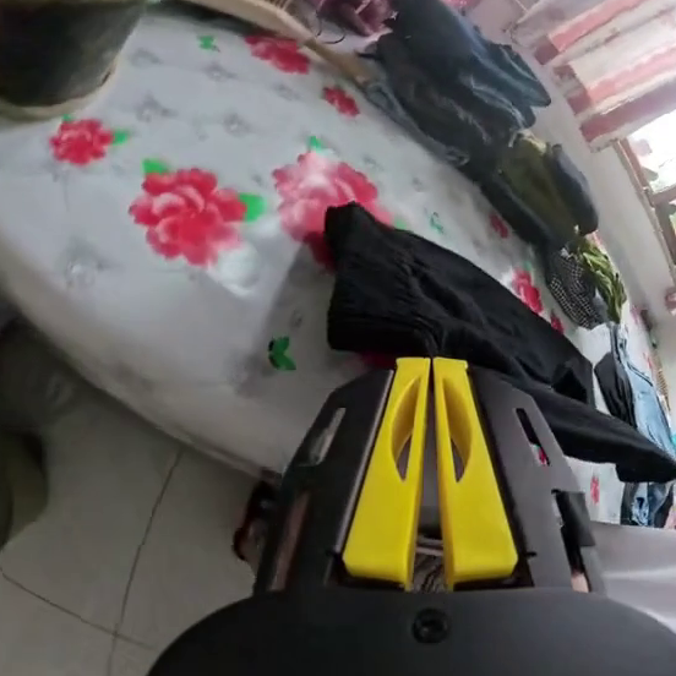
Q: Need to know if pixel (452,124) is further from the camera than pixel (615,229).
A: no
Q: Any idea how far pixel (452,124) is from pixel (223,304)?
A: It's about 0.695 metres.
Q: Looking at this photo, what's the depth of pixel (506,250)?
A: Roughly 0.831 metres from the viewpoint.
